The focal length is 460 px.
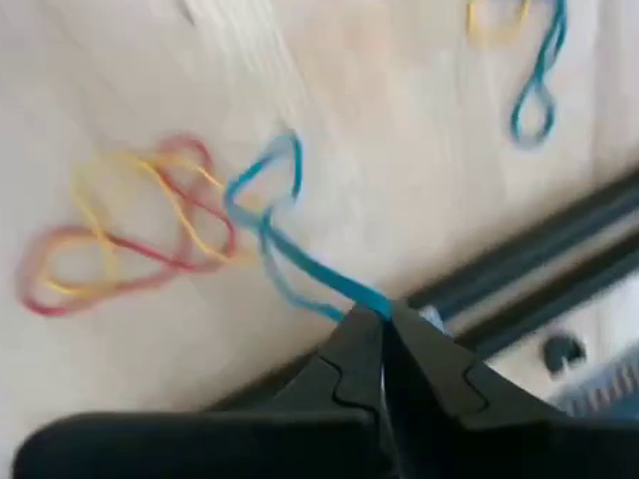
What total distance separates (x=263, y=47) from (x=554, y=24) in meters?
0.161

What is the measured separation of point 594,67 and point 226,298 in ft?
0.822

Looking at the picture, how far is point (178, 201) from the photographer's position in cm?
21.9

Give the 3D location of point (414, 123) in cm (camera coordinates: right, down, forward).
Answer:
(5.1, -6.1, 24.0)

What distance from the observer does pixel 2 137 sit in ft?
0.615

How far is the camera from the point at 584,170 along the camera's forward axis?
28.9cm

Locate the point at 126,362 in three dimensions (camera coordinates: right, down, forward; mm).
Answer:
(-100, 64, 244)

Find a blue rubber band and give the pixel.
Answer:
(348,300)

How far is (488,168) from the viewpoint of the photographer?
0.871 feet

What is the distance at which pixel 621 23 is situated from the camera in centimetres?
25.4

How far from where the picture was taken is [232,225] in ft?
0.760

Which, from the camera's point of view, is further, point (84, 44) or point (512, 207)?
point (512, 207)

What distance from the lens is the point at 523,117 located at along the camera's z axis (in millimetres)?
259

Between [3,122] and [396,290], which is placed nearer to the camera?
[3,122]

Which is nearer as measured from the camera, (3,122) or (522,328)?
(3,122)

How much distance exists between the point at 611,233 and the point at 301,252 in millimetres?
218

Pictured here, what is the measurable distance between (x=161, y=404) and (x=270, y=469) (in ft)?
0.822

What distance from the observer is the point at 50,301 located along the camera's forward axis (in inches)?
8.63
